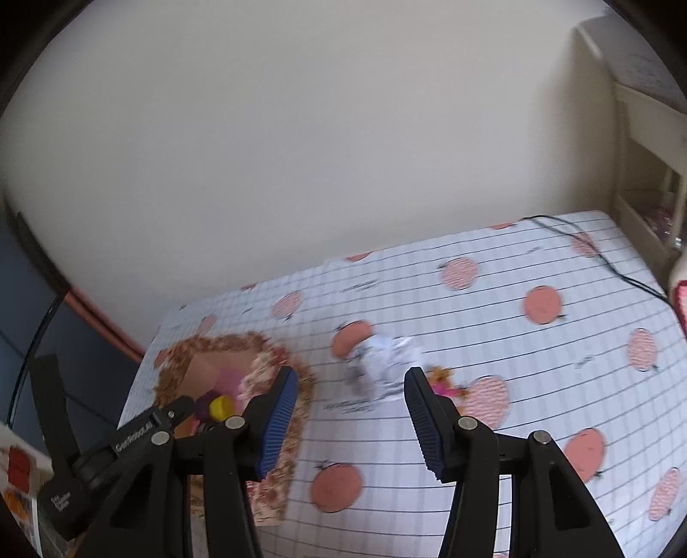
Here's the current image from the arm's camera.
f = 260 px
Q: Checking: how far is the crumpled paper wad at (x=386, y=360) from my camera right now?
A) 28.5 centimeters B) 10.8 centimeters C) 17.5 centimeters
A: A
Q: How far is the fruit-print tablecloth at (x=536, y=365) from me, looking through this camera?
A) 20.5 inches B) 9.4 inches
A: B
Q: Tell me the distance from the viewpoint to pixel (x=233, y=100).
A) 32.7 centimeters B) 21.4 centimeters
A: A
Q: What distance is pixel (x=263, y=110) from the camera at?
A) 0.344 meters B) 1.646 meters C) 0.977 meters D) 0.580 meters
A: A
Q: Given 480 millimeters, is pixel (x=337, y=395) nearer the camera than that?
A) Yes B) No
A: A
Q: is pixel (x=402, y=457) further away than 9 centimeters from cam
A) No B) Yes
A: B
